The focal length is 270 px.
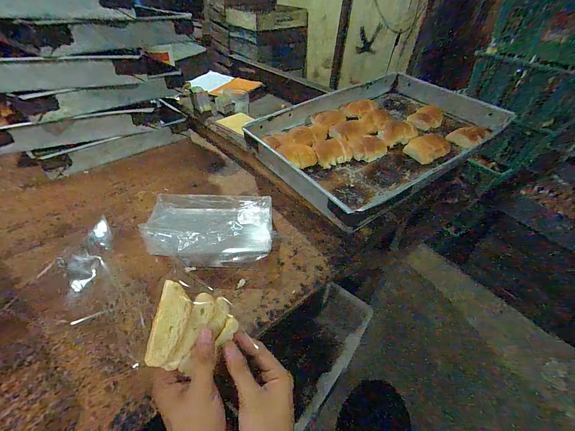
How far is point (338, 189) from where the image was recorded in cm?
57.8

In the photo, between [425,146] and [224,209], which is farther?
[425,146]

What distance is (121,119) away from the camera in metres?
0.686

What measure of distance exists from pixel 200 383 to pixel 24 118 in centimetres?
66.1

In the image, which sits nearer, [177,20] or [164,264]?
[164,264]

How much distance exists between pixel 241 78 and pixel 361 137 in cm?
70.7

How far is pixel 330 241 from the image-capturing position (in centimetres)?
53.7

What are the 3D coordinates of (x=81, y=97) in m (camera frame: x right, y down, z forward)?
(-0.471, -0.269, 0.609)

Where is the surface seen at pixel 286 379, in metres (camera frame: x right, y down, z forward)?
(-0.001, 0.189, 0.307)

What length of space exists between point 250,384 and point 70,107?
27.52 inches

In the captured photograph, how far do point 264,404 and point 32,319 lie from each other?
0.372m

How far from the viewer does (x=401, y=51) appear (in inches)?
66.39

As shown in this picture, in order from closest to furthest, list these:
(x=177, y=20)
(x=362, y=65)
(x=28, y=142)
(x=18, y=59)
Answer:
(x=18, y=59)
(x=28, y=142)
(x=177, y=20)
(x=362, y=65)

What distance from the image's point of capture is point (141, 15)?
0.610 meters

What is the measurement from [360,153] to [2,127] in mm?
785

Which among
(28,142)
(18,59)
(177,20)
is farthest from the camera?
(177,20)

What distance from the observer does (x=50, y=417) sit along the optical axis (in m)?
0.313

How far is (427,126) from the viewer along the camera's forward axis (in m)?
0.715

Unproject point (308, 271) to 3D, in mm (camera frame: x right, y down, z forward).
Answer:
(39, 103, 491)

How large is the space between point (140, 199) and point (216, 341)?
0.436 meters

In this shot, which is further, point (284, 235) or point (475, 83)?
point (475, 83)

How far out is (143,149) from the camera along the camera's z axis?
744mm

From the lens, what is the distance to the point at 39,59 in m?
0.531
